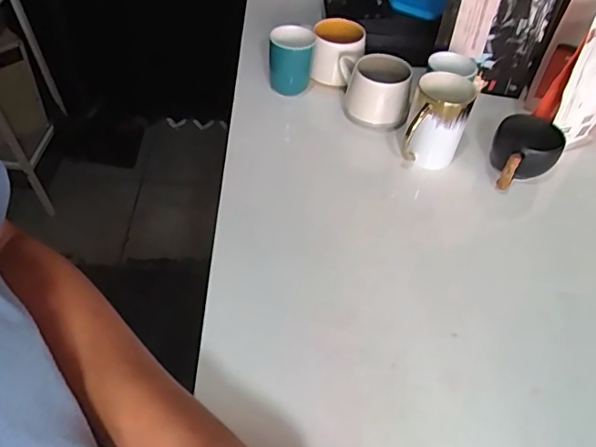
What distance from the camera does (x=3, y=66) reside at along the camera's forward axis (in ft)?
5.048

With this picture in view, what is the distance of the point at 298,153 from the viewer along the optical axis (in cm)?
76.3

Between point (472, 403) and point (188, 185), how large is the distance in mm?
1565

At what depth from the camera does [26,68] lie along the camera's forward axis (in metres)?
1.598

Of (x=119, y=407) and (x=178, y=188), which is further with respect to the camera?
(x=178, y=188)

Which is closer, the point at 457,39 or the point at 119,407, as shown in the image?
the point at 119,407

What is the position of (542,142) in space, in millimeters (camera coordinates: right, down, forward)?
(302, -100, 639)

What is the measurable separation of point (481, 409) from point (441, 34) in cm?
56.5

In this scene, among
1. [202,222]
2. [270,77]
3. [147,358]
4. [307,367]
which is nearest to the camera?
[147,358]

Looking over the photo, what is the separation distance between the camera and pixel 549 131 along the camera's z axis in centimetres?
65.5

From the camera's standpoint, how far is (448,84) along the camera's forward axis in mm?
633

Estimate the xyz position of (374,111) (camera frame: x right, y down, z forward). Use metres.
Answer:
(0.106, -0.157, 0.720)

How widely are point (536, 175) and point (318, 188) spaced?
0.953ft

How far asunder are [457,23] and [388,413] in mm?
585

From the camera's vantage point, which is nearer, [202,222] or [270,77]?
[270,77]

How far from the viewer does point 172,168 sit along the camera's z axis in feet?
6.510

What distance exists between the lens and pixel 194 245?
1.785m

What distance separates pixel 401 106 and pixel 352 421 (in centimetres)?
46.0

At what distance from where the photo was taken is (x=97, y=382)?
301mm

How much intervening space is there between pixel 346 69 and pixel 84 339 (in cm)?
55.3

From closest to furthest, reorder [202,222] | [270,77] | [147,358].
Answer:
[147,358], [270,77], [202,222]

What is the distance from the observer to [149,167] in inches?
79.02

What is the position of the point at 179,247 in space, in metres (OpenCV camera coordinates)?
(-0.415, 0.083, 1.800)
